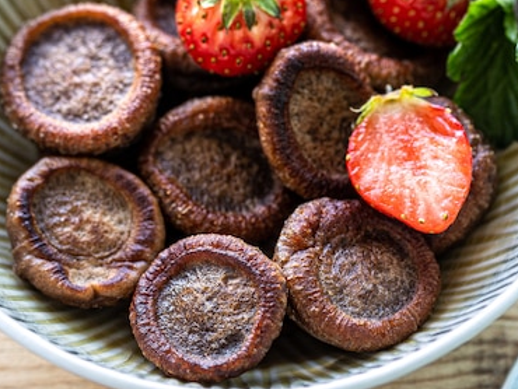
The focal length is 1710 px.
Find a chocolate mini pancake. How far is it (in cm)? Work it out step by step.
Position in the image: (356, 274)
Endpoints: (284, 225), (423, 321)
Size in the image = sqrt((423 - 284)^2 + (321 - 225)^2) = 169 px
Actual size ≈ 3.5 cm
Distance from the camera = focal length * actual size / size in the image = 1710 * 3.5 / 169 = 35.4 cm
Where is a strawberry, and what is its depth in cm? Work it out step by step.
Position in the image: (410, 158)
Endpoints: (378, 95), (445, 228)
Size in the image = sqrt((445 - 378)^2 + (228 - 95)^2) = 149 px
Actual size ≈ 3.1 cm
Distance from the camera = focal length * actual size / size in the image = 1710 * 3.1 / 149 = 35.6 cm
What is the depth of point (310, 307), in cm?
34.7
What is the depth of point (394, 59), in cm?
38.5
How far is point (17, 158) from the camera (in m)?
0.39
